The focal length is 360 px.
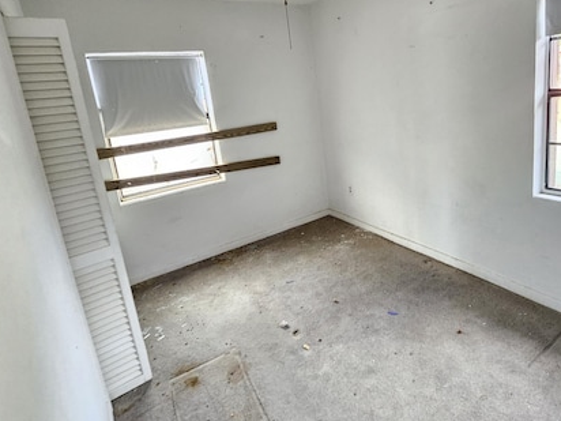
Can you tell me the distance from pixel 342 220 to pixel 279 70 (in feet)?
6.00

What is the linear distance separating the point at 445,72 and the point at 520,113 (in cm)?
63

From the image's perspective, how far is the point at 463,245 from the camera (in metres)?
2.68

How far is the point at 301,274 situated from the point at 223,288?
25.6 inches

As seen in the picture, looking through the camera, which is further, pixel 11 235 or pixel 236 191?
pixel 236 191

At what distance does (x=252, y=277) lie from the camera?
3286 millimetres

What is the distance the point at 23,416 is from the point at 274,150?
318cm

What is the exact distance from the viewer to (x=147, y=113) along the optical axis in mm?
3254

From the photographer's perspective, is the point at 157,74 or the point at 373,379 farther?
the point at 157,74

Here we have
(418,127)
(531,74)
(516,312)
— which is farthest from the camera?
(418,127)

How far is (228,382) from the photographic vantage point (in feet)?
7.32

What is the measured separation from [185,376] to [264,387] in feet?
1.64

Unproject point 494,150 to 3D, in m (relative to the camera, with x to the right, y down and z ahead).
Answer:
(1.46, -0.40, 2.17)

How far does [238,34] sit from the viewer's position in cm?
338

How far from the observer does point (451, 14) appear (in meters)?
2.15

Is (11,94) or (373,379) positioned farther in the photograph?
(373,379)

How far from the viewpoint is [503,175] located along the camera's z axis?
7.16 feet

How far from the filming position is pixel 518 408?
167 centimetres

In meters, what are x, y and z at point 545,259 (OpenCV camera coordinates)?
(1.73, 0.32, 2.12)

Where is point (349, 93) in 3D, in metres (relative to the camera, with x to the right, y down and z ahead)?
(0.70, -1.19, 3.40)

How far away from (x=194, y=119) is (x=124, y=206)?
0.96 metres

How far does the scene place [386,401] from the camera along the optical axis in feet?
6.16

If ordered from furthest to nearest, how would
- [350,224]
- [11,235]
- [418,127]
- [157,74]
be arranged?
[350,224], [157,74], [418,127], [11,235]
